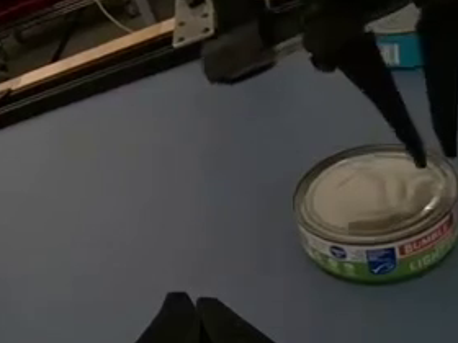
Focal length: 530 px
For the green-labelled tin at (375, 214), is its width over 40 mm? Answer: Yes
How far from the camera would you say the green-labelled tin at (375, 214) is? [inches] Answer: Estimated at 11.1 in.
